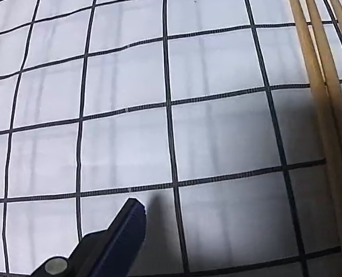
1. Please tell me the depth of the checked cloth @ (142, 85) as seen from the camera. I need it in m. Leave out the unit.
0.156
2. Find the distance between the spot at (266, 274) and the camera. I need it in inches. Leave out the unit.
4.5
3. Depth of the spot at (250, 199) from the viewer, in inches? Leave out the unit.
4.9
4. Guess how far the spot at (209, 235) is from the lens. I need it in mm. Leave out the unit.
124
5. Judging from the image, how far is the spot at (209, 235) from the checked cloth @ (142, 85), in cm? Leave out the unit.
7.8
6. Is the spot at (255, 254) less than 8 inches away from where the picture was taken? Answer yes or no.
yes
